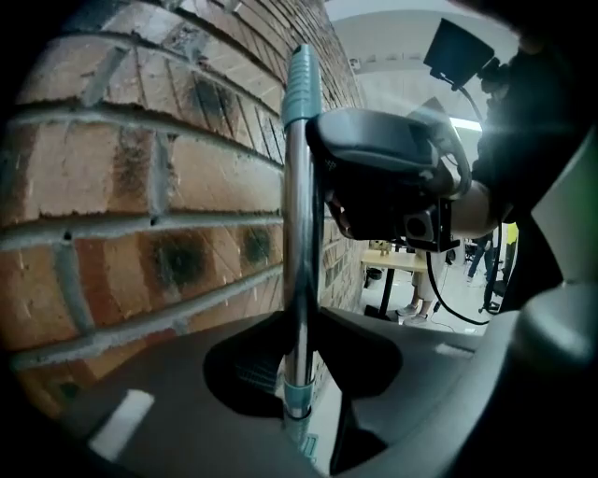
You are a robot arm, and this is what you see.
point column 264, row 267 depth value: 14.9 centimetres
point column 226, row 298 depth value: 10.8 centimetres
point column 175, row 180 depth value: 6.8 centimetres
point column 329, row 257 depth value: 34.5 centimetres
